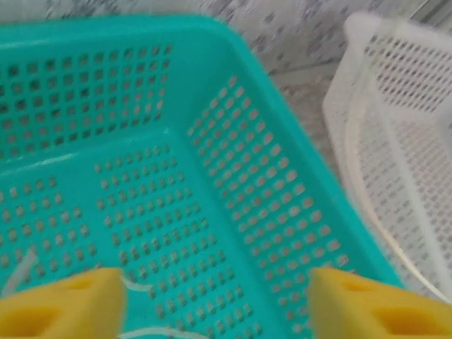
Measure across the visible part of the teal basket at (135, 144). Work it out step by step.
Actual size ~ 21.6 cm
Edge pixels: (157, 17), (157, 324)
Size in pixels = 324 - 17 = 307 px
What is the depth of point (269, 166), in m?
0.26
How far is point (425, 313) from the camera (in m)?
0.07
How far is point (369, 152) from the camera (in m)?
0.30
